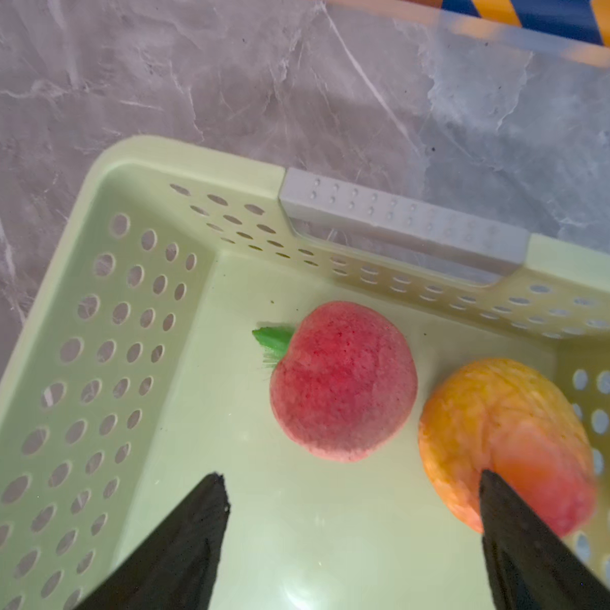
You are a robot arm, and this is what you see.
### Which direction, as seen by the camera, would carry the orange fruit seen at (496, 423) away from the peach seen at (343, 379) rather than toward it: left or right?
right

### After trading the spots of the orange fruit seen at (496, 423) and the peach seen at (343, 379), which way would the orange fruit seen at (496, 423) have moved in the picture, right or left?
left

